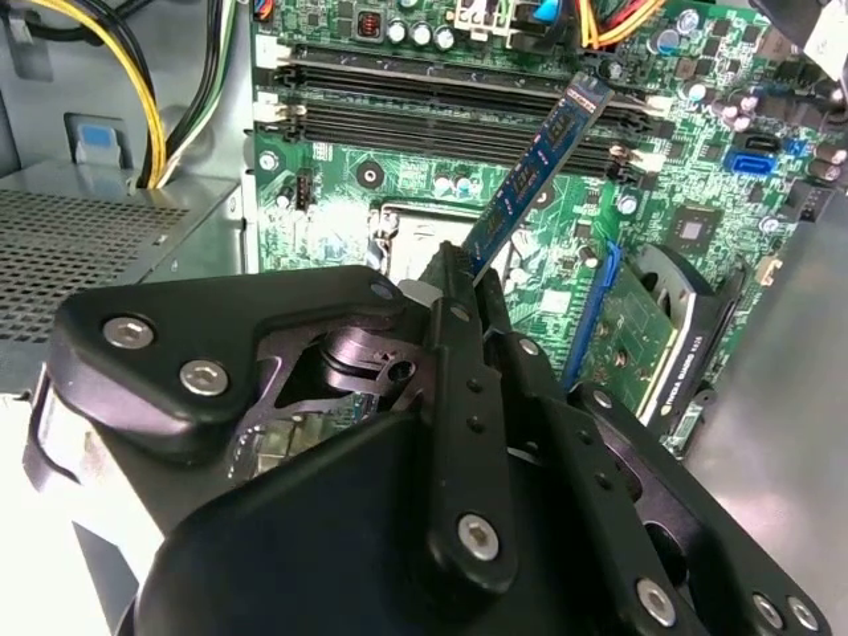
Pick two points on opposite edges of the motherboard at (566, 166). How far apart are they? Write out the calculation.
True size ≈ 25.0 cm
Endpoints: (252, 25), (782, 263)
Size in pixels = √((782 - 252)² + (263 - 25)²) = 581 px
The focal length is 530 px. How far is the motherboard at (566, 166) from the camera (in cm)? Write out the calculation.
Distance from the camera = focal length · true size / size in pixels = 530 · 25.0 / 581 = 22.8 cm
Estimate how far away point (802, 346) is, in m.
0.233
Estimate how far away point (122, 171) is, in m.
0.233
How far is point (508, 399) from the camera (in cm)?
11.5
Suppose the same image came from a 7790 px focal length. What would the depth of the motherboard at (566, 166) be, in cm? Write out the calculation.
Distance from the camera = focal length · true size / size in pixels = 7790 · 25.0 / 581 = 335.2 cm
